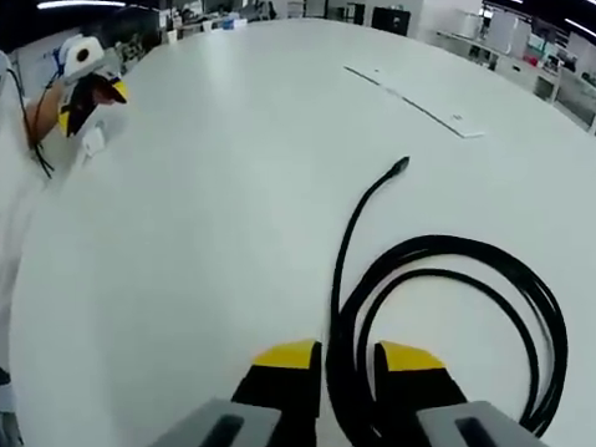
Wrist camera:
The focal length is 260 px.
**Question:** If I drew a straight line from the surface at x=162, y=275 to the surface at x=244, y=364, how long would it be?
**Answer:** About 8.3 cm

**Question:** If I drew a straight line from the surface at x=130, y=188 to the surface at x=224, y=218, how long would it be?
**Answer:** About 13.0 cm

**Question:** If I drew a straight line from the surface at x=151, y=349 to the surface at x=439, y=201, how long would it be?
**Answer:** About 23.2 cm

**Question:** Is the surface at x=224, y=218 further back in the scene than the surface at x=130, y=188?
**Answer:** No

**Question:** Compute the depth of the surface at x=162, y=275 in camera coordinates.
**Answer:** About 16.0 cm

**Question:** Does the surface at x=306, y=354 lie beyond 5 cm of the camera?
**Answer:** Yes

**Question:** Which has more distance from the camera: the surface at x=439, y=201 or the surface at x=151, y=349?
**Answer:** The surface at x=439, y=201

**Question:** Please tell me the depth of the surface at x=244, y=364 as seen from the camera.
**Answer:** About 12.1 cm

